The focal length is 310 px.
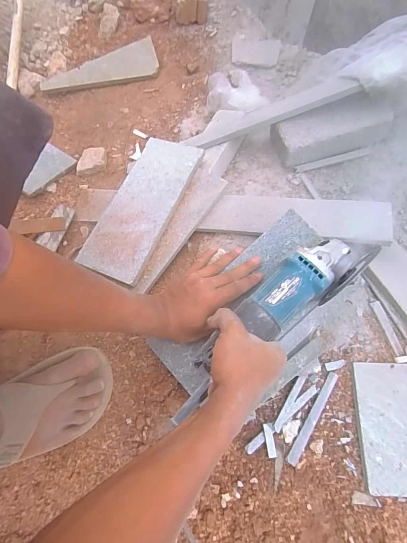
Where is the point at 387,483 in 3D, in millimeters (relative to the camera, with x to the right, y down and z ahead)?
(260, 299, 435)

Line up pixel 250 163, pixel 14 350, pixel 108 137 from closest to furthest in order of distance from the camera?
pixel 14 350, pixel 250 163, pixel 108 137

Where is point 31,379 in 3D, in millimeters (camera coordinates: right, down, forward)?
(-237, 149, 424)

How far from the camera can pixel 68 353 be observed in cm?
46.6

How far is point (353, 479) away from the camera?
445mm

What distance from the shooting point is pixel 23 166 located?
0.371 m

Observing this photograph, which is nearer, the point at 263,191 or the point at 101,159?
the point at 263,191

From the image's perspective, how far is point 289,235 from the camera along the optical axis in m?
0.464

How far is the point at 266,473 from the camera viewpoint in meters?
0.442

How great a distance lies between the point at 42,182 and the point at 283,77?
0.629 metres

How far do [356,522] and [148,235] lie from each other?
20.97 inches

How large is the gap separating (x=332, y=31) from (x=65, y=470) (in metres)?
1.702

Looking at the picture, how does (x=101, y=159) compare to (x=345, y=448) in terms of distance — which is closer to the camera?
(x=345, y=448)

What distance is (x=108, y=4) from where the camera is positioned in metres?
0.854

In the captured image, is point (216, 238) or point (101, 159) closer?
point (216, 238)

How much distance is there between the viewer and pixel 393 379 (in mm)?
483

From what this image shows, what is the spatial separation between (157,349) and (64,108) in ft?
2.178

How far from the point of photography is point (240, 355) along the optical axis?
1.046 feet

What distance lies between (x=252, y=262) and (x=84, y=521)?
33.9cm

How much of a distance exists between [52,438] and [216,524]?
0.256 meters

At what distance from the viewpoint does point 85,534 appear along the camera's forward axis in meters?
0.218

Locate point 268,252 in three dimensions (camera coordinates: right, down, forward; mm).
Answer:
(97, -28, 462)

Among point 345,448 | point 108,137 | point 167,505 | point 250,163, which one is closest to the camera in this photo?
point 167,505
